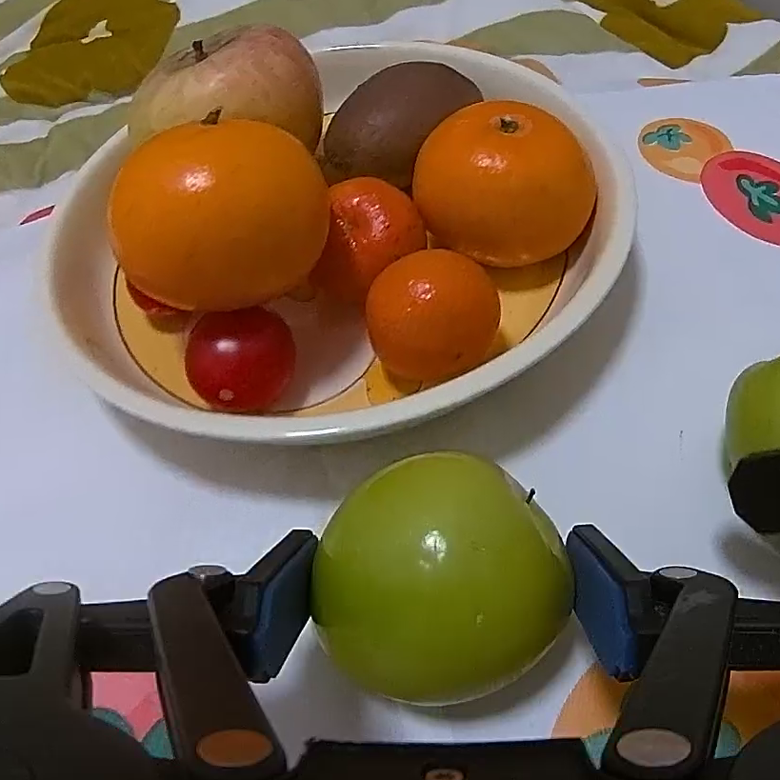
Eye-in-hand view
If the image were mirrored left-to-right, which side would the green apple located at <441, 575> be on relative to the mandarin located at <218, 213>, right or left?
left
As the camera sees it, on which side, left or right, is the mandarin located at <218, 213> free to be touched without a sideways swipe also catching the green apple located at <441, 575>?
left
